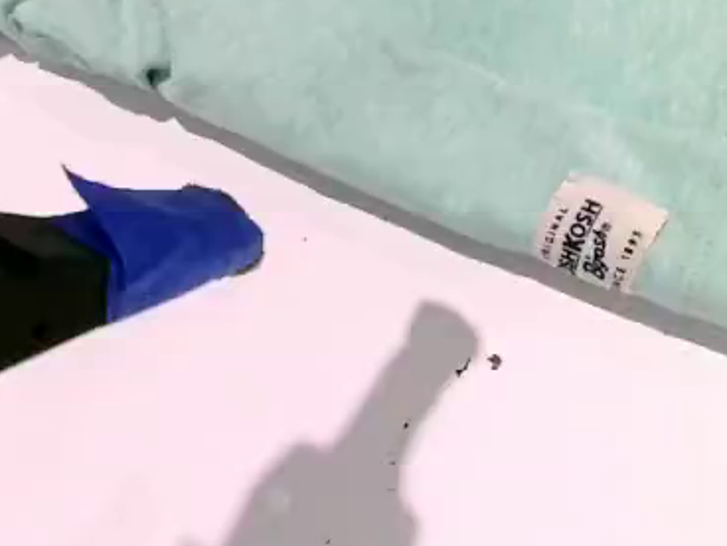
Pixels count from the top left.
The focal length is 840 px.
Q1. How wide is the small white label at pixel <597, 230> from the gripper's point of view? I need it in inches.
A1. 0.8

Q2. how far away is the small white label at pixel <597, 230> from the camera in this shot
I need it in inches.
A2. 6.3

